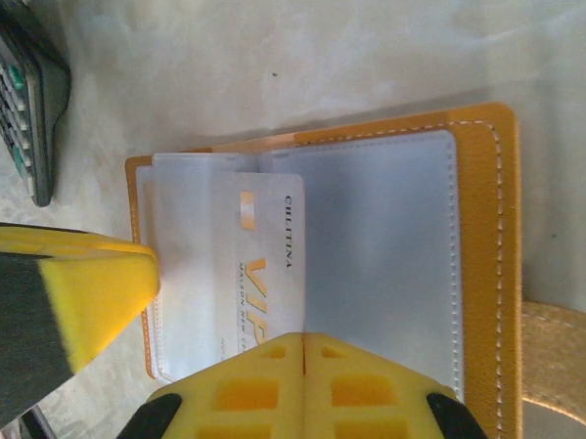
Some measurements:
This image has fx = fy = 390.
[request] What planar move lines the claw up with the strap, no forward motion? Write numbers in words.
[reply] Right five centimetres and up two centimetres
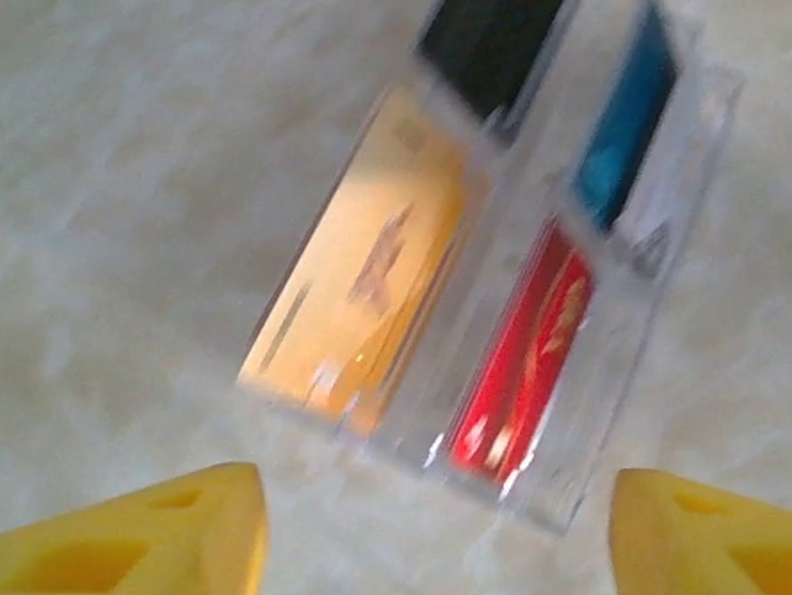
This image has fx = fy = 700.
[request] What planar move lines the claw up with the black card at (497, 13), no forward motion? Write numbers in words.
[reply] Right two centimetres and up four centimetres
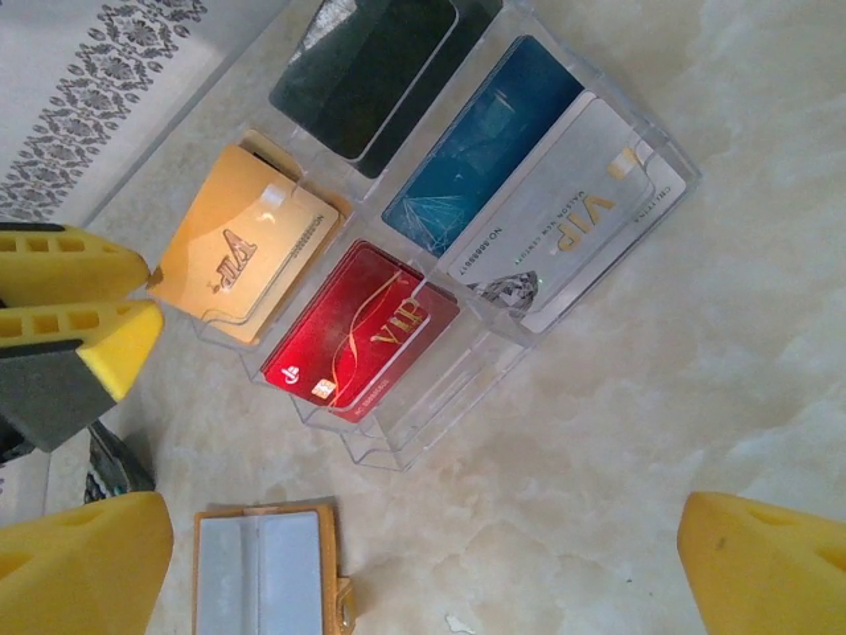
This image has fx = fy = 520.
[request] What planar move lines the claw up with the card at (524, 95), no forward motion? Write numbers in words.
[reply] Right four centimetres and up six centimetres
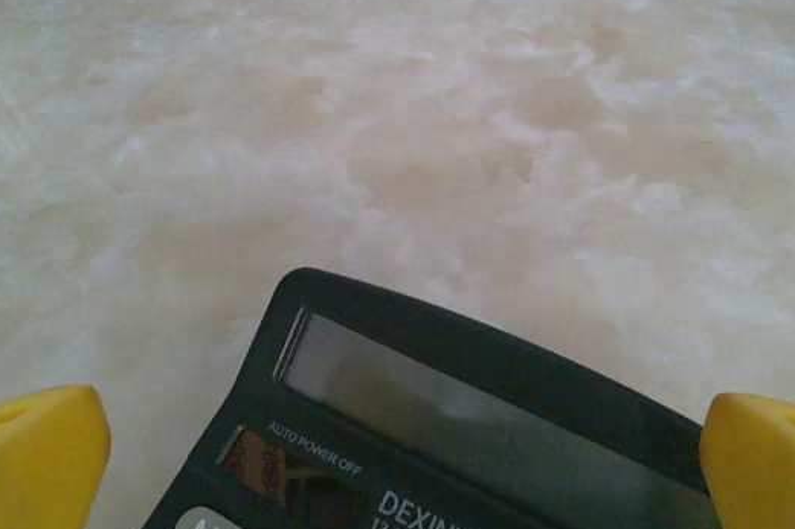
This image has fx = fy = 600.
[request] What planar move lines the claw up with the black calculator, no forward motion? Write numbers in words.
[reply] Left zero centimetres and down three centimetres
